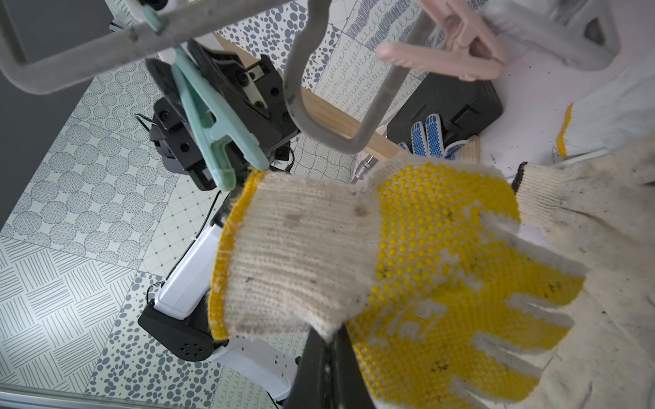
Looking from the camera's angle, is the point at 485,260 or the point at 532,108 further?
the point at 532,108

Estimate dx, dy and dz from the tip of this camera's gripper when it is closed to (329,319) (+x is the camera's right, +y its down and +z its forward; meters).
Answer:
(0.001, -0.013, -0.019)

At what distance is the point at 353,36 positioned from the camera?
57.4 centimetres

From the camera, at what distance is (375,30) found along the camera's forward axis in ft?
1.78

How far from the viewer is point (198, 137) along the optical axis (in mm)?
113

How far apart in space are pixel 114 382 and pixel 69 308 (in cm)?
23.4

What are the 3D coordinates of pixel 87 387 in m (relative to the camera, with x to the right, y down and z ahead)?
(-0.659, 0.487, 0.636)

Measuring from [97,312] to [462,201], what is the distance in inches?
37.74

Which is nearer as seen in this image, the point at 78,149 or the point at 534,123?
the point at 534,123

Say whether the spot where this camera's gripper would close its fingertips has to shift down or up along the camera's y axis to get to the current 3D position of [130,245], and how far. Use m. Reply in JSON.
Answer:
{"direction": "down", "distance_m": 0.079}

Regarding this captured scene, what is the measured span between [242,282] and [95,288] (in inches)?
34.99

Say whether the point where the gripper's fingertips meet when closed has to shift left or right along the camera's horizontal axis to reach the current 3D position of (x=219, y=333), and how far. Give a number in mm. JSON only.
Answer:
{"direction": "left", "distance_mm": 38}

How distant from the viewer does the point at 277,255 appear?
83 mm

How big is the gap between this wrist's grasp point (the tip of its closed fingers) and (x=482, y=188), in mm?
86

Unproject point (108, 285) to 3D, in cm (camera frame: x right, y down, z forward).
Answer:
(-63.7, 23.6, 67.5)

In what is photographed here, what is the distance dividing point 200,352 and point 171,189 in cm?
56.8

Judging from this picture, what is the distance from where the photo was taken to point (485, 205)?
0.310ft

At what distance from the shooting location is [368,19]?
0.53 metres

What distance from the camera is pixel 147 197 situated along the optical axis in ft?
2.40

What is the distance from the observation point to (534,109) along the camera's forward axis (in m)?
0.33

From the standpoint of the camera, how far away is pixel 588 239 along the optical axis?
217 mm

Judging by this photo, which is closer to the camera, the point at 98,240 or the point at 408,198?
the point at 408,198

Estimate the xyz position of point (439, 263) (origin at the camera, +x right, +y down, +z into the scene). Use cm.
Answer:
(4.3, 2.2, 8.6)

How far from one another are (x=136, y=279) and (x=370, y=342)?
87.1cm

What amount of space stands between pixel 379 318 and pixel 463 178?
0.212 ft

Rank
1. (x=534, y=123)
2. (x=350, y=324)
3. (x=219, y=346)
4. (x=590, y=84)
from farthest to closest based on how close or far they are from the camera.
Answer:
(x=219, y=346) → (x=534, y=123) → (x=590, y=84) → (x=350, y=324)

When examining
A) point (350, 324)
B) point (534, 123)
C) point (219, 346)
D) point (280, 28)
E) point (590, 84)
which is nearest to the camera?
point (350, 324)
